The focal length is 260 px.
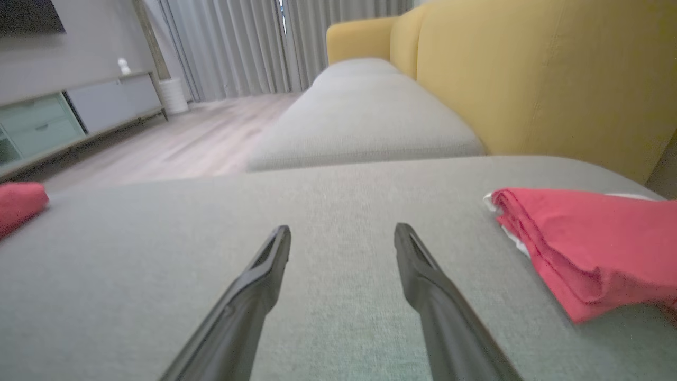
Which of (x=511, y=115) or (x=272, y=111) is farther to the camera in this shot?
(x=272, y=111)

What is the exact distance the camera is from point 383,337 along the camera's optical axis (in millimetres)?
167

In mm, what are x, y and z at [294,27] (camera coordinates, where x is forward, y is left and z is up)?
(3089, 538, 2213)

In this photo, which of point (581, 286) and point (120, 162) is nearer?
point (581, 286)

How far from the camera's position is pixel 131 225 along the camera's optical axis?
0.30m

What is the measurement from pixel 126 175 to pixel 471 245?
6.322 ft

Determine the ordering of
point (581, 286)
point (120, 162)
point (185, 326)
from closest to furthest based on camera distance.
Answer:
point (581, 286) → point (185, 326) → point (120, 162)

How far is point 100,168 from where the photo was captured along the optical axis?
1.70 meters

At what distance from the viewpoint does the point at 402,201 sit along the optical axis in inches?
11.47

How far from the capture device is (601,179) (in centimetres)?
32.3

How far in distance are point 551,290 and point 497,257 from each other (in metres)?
0.04

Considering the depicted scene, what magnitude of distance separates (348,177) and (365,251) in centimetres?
15.5

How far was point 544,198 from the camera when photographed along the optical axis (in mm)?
206

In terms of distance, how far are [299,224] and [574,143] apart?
53.7 cm

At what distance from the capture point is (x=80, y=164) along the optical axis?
1.83m

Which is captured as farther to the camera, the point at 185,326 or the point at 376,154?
the point at 376,154

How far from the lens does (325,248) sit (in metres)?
0.23

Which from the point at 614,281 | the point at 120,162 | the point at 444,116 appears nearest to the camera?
the point at 614,281

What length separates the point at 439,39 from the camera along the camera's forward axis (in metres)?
0.97

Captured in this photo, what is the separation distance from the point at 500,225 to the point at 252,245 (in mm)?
236

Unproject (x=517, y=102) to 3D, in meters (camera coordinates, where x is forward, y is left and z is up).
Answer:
(0.493, -0.342, 0.211)

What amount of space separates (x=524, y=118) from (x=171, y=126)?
2.85 meters

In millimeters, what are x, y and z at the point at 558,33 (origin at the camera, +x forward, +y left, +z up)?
(399, -352, 287)
